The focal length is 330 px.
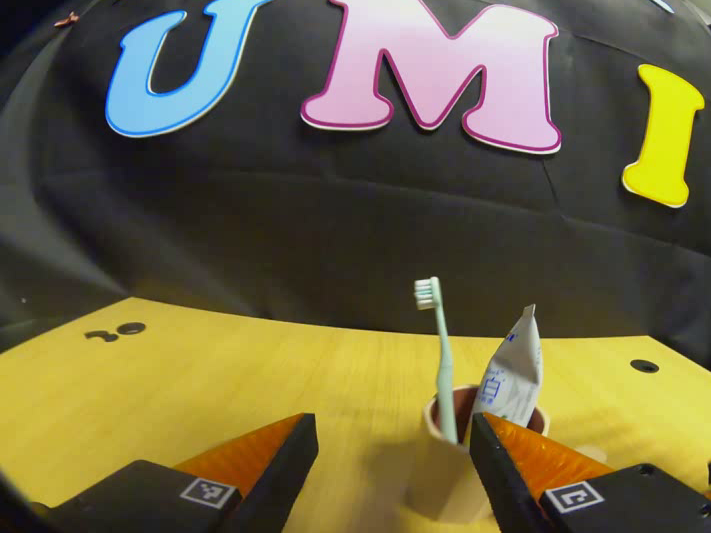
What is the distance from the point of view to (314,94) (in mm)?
373

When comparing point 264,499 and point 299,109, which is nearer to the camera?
point 264,499

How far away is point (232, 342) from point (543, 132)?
0.56m

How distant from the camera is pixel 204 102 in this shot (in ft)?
1.25

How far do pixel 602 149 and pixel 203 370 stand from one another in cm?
66.0

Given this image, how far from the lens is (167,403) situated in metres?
0.27

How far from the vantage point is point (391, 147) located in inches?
15.46

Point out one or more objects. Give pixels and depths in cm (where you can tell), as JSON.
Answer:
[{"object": "wooden desktop", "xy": [160, 391], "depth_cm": 28.7}, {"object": "pale green toothbrush", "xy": [442, 361]}, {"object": "white toothpaste tube", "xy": [512, 376]}, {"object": "beige cup", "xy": [450, 476]}]

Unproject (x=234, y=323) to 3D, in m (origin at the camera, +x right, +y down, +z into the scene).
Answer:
(-0.206, 0.105, 0.505)

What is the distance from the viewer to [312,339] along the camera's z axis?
0.47 m

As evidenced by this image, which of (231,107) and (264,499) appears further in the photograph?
(231,107)

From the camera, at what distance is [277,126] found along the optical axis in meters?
0.40

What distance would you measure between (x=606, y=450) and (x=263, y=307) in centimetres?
54.2

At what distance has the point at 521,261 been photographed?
0.43 meters

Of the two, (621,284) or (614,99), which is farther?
(621,284)

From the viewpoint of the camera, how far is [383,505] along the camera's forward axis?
0.556ft

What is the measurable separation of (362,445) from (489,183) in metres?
0.39

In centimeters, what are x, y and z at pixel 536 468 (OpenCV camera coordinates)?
(6.1, 8.2, 7.8)
